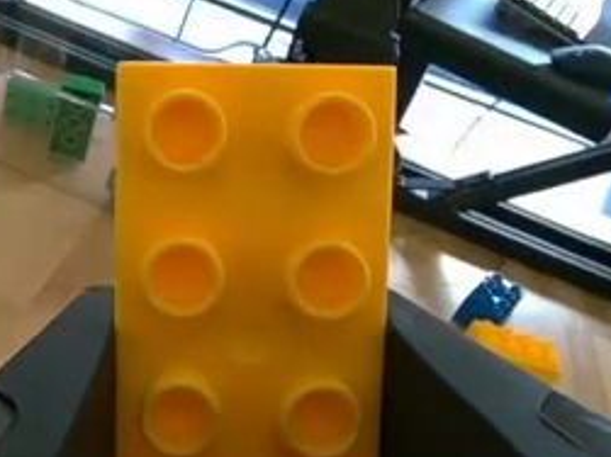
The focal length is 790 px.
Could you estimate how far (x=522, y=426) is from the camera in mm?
73

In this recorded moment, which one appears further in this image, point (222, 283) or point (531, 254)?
point (531, 254)

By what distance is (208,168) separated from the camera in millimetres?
92

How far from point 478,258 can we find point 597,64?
471 mm

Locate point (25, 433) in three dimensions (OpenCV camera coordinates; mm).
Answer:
(-24, 18, 65)

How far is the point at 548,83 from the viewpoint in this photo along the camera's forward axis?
106.6 centimetres

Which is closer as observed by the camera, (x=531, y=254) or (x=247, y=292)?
(x=247, y=292)

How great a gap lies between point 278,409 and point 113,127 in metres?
0.575

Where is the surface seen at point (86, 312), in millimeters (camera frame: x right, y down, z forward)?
(-27, 10, 95)

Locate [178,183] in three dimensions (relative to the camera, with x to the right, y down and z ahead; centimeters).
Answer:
(-1.5, -0.5, 9.2)

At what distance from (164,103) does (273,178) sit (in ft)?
0.051

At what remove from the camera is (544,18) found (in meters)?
1.178

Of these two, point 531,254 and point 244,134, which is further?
point 531,254

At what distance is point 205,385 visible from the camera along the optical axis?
0.307ft

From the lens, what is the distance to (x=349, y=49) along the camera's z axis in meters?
0.403

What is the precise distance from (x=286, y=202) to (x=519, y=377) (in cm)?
3.1

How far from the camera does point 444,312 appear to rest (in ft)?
2.157

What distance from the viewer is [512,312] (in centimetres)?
66.7

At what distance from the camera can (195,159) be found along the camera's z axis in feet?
0.301

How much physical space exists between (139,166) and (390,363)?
3.7cm

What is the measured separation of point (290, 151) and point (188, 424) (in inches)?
1.36
